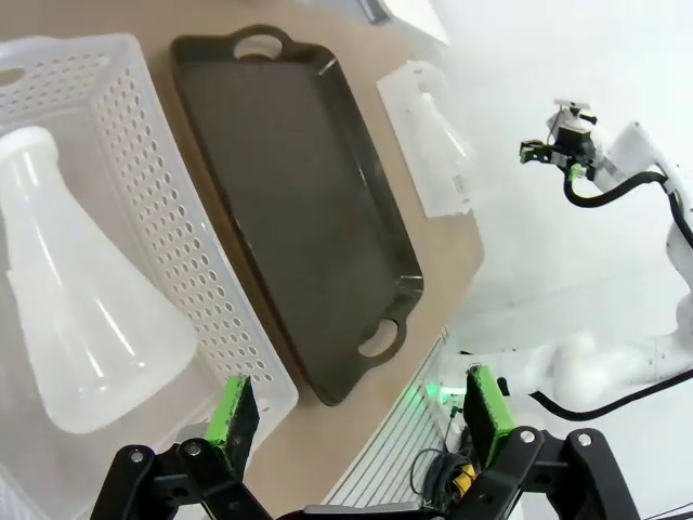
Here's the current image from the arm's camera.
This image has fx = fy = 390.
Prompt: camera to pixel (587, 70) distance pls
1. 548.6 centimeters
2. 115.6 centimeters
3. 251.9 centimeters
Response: 2

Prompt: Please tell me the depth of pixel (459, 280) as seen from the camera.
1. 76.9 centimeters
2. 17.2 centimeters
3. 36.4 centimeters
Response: 1

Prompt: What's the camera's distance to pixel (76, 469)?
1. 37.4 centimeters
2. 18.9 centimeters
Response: 2

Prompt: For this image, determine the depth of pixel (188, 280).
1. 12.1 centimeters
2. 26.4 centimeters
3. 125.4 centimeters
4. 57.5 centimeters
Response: 2

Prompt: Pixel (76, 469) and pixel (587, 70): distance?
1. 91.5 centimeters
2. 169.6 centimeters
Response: 2

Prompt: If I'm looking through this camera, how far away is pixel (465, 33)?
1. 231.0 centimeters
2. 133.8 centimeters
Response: 2

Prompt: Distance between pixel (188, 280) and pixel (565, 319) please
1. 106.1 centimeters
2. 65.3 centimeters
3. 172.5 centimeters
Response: 3

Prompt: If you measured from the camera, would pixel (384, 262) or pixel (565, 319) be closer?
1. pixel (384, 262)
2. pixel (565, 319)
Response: 1

